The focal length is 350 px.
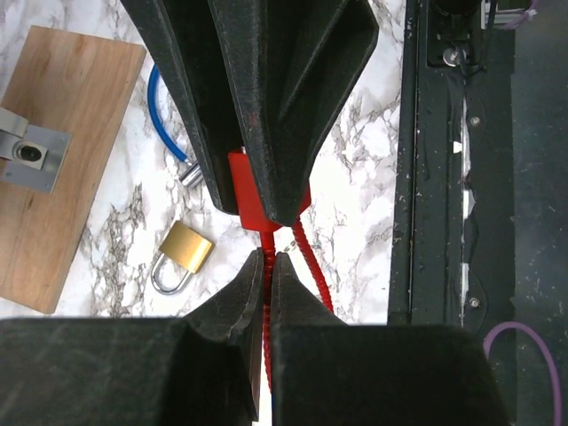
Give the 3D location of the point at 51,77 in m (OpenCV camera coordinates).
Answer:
(-0.392, -0.233, 0.573)

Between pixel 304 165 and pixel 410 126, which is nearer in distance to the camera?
pixel 304 165

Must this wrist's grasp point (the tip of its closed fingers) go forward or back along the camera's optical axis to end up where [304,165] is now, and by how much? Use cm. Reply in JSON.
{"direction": "back", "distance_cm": 2.5}

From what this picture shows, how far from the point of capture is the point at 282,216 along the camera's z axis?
0.395 feet

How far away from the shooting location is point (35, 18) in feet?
2.006

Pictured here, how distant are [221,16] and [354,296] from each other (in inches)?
16.37

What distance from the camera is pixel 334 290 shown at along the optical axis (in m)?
0.466

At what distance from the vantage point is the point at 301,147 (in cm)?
12.1

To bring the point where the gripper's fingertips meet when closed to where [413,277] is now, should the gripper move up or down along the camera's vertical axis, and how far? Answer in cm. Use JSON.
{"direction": "down", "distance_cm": 6.0}

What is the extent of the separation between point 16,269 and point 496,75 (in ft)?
2.494

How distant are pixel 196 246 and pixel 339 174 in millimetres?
224

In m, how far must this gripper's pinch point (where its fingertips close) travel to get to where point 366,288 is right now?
0.339

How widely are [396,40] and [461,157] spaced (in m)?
0.198

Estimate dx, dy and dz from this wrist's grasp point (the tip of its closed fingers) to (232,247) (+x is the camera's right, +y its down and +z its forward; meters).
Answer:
(-0.070, 0.024, 0.346)

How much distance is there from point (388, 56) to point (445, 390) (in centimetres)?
55.2

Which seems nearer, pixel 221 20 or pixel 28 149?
pixel 221 20

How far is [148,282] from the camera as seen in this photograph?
506 millimetres

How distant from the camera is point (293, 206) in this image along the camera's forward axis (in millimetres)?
122

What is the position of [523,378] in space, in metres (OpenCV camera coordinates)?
(0.286, 0.195, 0.415)

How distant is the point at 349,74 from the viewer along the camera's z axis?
0.127 metres

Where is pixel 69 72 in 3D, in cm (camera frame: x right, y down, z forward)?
(-35.9, -24.0, 56.9)

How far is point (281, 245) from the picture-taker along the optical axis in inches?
19.07

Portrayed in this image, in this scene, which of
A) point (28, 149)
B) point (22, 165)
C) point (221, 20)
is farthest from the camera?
point (22, 165)

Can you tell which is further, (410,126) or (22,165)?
(22,165)

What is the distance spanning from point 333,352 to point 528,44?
60.6cm

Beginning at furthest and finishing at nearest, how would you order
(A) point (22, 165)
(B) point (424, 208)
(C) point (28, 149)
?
(A) point (22, 165)
(C) point (28, 149)
(B) point (424, 208)

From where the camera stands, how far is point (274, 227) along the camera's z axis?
134mm
